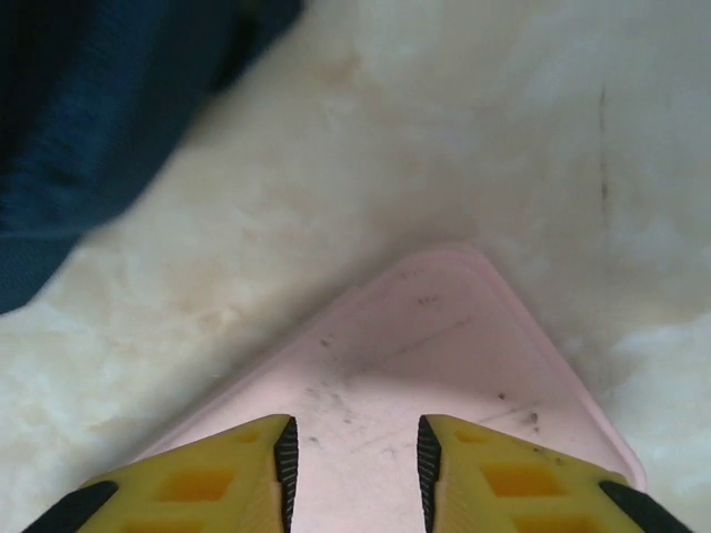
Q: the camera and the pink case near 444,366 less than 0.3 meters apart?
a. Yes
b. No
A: a. Yes
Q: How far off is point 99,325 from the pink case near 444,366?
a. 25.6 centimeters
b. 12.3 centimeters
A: b. 12.3 centimeters
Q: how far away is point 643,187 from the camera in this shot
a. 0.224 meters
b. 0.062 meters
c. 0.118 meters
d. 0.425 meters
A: c. 0.118 meters
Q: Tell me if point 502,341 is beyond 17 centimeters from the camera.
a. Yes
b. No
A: b. No
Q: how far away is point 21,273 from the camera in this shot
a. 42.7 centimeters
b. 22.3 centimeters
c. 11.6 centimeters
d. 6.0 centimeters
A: c. 11.6 centimeters
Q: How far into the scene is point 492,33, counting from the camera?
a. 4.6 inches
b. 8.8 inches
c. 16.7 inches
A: a. 4.6 inches
